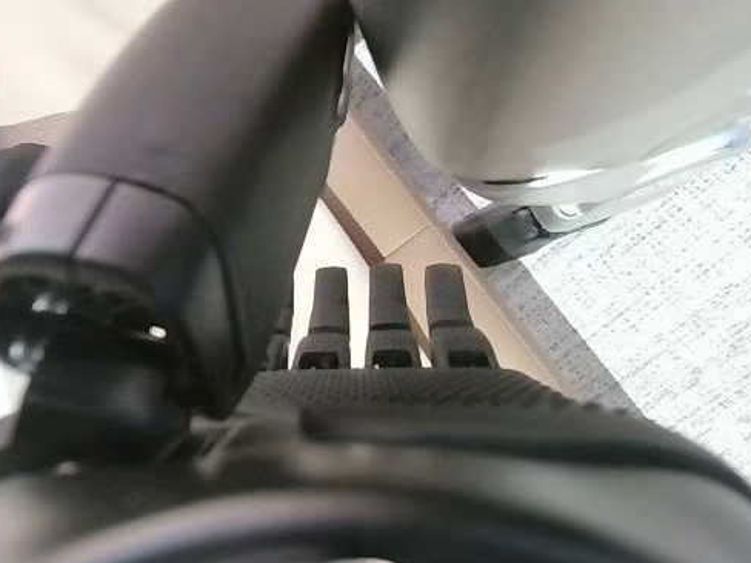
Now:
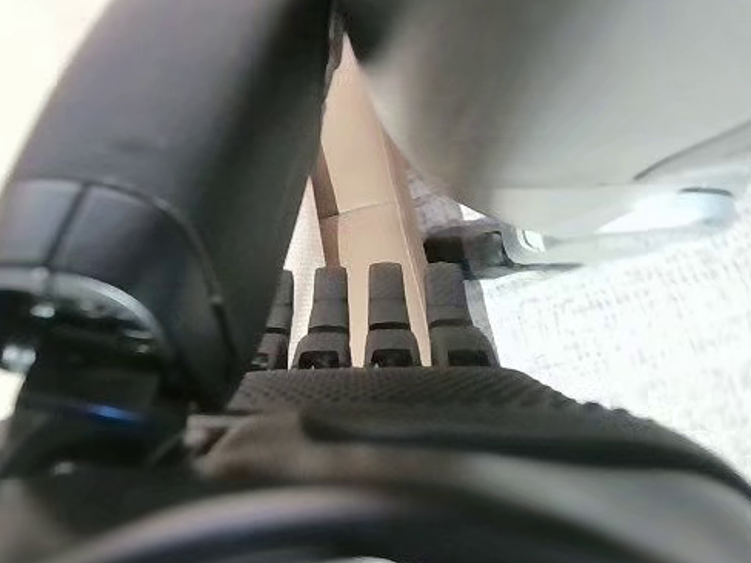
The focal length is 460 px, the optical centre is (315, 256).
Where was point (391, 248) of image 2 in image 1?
hidden
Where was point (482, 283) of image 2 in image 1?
[522, 260]
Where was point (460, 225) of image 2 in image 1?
[479, 215]
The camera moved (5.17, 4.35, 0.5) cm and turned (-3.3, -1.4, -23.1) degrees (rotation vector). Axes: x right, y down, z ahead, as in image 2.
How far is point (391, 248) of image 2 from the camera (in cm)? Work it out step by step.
Match in image 1: hidden, so can't triangulate
Depth ≈ 40.7 cm
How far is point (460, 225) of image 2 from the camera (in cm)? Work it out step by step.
Match in image 1: (479, 215)
Lens distortion: small
Without the rotation = (479, 215) rotated by (3.3, 1.4, 23.1) degrees = (500, 259)
Shift in x = 500 - 460 = 40 px
Pixels from centre = 500 - 315 = 185 px
Depth = (focal length * move right - pixels from centre * move ahead) / shift = (460 * 5.17 - 185 * 0.5) / 40 = (2378.2 - 92.5) / 40 = 2285.7 / 40 = 57.1 cm
